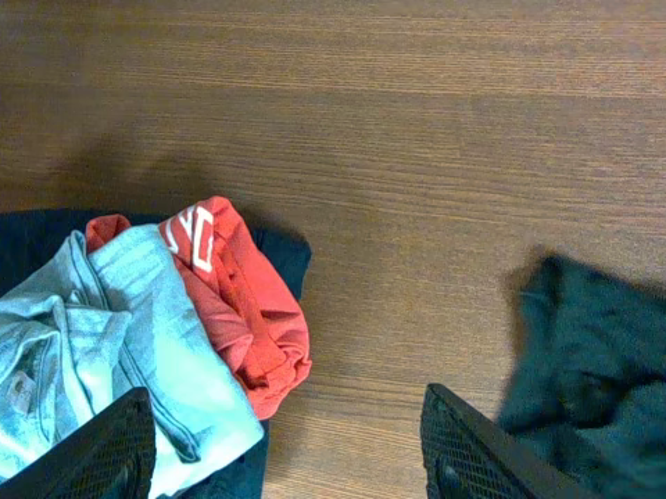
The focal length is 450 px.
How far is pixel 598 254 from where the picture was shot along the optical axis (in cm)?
36.0

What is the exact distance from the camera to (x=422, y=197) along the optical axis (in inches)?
14.93

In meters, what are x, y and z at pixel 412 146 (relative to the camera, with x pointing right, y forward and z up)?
(0.065, 0.384, 0.086)

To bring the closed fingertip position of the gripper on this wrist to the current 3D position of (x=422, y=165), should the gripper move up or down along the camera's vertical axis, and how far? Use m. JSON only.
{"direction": "up", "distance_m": 0.103}

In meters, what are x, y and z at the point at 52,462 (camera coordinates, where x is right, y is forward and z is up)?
(-0.040, 0.059, -0.030)

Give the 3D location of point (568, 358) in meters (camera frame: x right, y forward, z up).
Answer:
(0.176, 0.356, -0.082)

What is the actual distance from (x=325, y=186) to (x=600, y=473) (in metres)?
0.30

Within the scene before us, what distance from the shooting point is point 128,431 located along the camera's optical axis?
0.08m

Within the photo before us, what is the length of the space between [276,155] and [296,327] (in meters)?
0.16

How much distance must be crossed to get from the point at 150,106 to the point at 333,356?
0.952 feet

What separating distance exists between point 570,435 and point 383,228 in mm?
210

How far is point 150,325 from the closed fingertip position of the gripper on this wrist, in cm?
19.8

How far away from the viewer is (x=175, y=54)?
0.42 m

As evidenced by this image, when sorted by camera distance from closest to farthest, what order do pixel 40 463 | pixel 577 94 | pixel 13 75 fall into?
pixel 40 463 → pixel 577 94 → pixel 13 75

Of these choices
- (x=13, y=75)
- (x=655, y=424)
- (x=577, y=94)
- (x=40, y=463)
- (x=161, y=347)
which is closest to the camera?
(x=40, y=463)

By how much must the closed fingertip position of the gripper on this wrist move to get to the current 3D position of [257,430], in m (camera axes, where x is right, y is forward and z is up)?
(-0.041, 0.200, -0.086)

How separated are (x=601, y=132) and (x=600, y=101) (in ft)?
0.08

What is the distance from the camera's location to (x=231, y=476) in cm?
32.8

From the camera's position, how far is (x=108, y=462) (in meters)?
0.07

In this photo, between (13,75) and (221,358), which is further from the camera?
(13,75)

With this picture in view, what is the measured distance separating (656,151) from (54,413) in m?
0.45

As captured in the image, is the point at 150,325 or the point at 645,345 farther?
the point at 645,345

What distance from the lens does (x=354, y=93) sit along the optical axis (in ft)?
1.29

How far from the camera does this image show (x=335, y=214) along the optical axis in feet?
1.27

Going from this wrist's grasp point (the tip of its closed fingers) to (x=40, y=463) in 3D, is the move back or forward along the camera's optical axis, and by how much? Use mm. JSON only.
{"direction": "back", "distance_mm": 36}

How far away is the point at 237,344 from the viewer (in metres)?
0.30

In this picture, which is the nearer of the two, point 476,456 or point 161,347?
point 476,456
